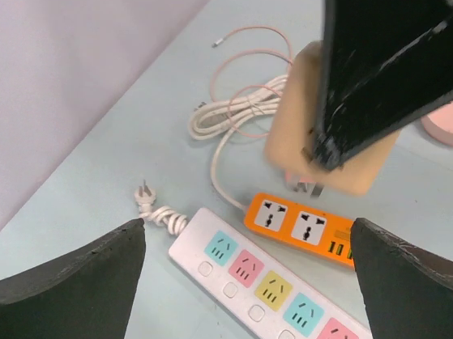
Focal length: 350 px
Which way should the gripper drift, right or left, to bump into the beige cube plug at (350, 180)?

right

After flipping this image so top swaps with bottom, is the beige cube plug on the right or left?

right

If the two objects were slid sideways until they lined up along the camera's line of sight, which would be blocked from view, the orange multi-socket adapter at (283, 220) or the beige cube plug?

the orange multi-socket adapter

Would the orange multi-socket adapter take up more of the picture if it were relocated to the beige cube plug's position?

yes

